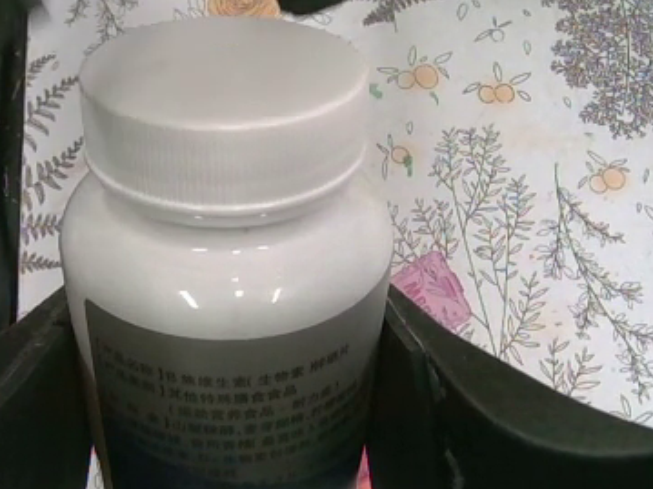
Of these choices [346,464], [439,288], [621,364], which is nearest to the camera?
[346,464]

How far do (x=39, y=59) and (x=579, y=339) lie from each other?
282 millimetres

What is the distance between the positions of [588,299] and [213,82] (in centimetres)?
26.1

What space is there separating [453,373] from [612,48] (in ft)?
0.986

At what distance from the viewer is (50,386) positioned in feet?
0.327

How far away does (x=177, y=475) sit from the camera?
0.107 meters

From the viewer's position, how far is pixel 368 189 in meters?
0.105

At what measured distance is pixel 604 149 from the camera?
0.335 metres

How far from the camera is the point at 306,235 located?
0.302ft

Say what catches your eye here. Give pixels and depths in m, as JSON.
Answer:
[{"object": "white pill bottle", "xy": [230, 335], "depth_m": 0.090}]

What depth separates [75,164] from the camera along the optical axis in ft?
1.069

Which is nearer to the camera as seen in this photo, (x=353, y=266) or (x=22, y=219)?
(x=353, y=266)

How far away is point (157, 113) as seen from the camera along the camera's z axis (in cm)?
8.1

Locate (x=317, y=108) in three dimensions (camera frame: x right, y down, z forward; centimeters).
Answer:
(-0.1, -1.6, 8.4)

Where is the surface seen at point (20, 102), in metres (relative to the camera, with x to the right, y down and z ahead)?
(-0.151, -0.070, 0.335)

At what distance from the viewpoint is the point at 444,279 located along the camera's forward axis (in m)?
0.265

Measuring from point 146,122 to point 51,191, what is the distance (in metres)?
0.265

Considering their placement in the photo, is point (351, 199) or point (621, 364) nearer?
point (351, 199)
